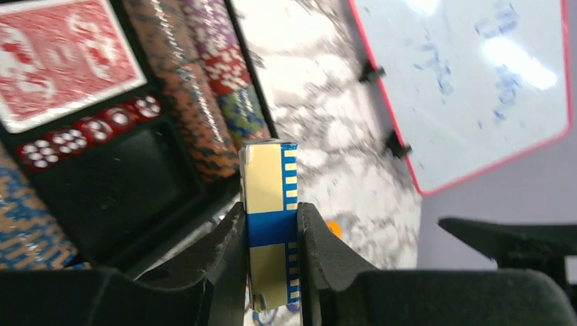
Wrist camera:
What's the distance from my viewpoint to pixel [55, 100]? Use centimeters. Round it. Close to 21 cm.
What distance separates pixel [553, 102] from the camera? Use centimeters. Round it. Looks like 58 cm.
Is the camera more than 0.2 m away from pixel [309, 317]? no
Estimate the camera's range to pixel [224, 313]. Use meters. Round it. 0.09 m, roughly.
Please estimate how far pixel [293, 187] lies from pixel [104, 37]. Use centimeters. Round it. About 19 cm, straight-line.
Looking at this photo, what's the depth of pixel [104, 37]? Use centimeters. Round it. It's 23 cm away.
